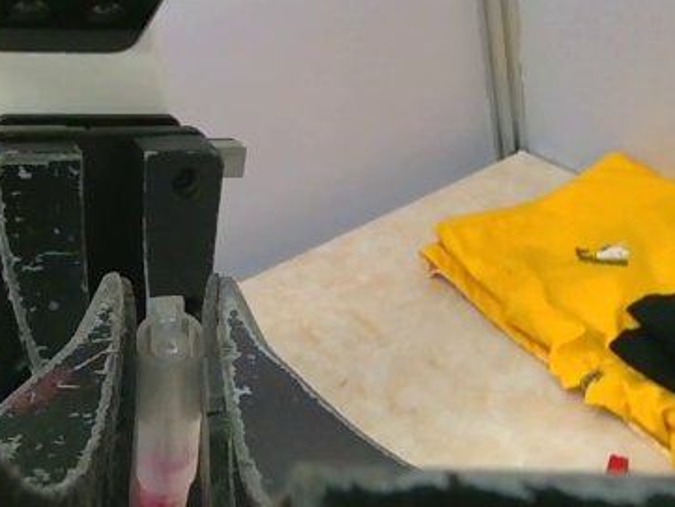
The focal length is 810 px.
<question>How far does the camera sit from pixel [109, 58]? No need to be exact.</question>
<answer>Pixel [109, 58] sits about 0.20 m away.</answer>
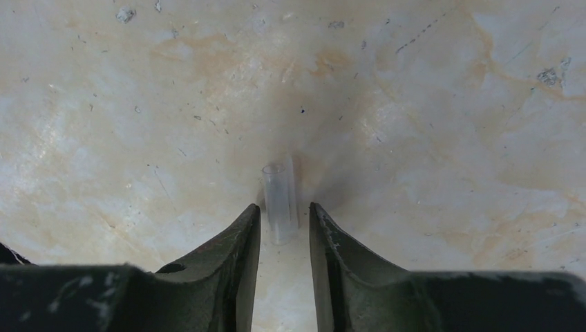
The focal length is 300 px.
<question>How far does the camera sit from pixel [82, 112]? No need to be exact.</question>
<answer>Pixel [82, 112] sits about 0.14 m away.</answer>
